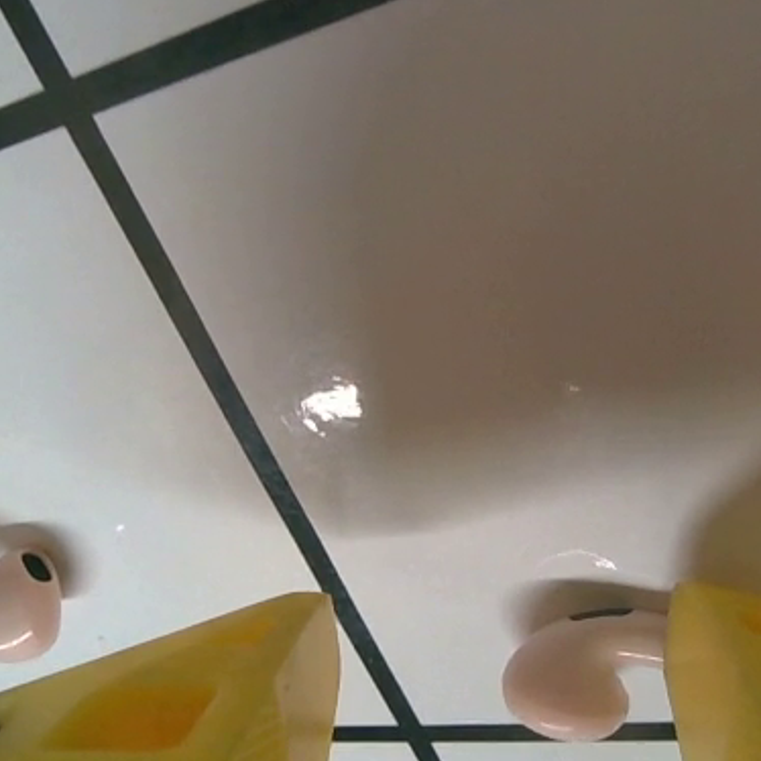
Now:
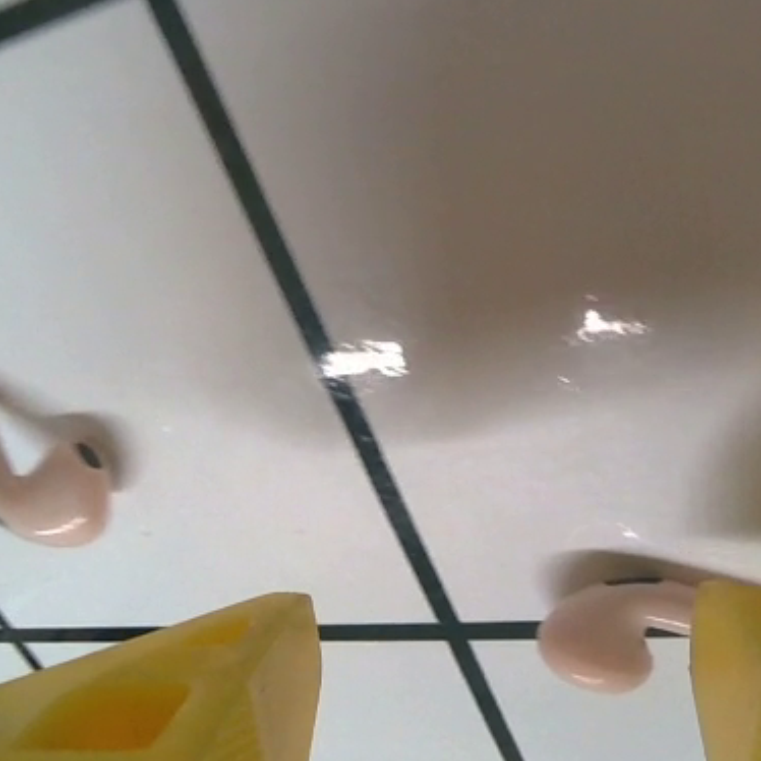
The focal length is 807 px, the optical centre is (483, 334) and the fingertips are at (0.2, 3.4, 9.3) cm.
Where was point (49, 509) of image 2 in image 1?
out of view
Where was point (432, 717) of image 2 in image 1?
out of view
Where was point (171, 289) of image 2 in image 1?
[112, 403]
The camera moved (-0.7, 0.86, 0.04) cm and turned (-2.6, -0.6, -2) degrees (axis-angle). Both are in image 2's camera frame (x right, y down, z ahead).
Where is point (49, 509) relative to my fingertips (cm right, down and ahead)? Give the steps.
Match in image 1: out of view, so can't triangulate
Depth by eye ≈ 11.9 cm
Right of the camera = (x − centre x) × depth / focal length = (49 − 483) × 11.9 / 807 = -6.4 cm
Down from the camera = (y − centre y) × depth / focal length = (509 − 334) × 11.9 / 807 = 2.6 cm
From the fingertips = (right, down, depth) − fingertips = (-6.4, 2.6, 11.9) − (0.2, 3.4, 9.3) = (-6.6, -0.8, 2.6) cm
Between the fingers? no
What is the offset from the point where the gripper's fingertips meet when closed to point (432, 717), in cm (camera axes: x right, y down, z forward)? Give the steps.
Match in image 1: out of view, so can't triangulate
Depth by eye ≈ 13.9 cm
Right of the camera = (x − centre x) × depth / focal length = (432 − 483) × 13.9 / 807 = -0.9 cm
Down from the camera = (y − centre y) × depth / focal length = (717 − 334) × 13.9 / 807 = 6.6 cm
From the fingertips = (right, down, depth) − fingertips = (-0.9, 6.6, 13.9) − (0.2, 3.4, 9.3) = (-1.1, 3.2, 4.6) cm
Between the fingers? no
